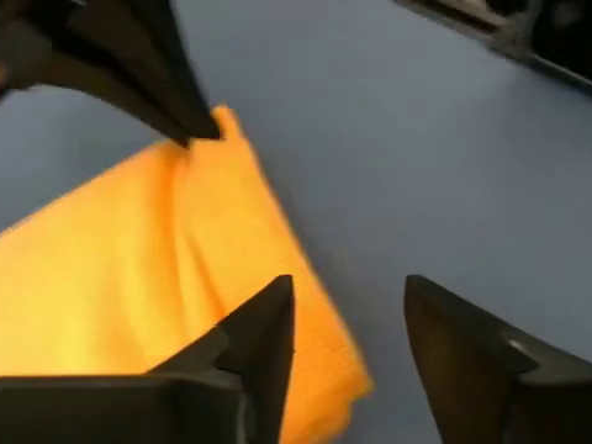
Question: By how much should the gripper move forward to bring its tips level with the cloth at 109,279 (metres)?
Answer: 0.058 metres

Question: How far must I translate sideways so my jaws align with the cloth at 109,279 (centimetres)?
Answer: 9.8 centimetres to the left

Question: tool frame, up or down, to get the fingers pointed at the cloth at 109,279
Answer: down

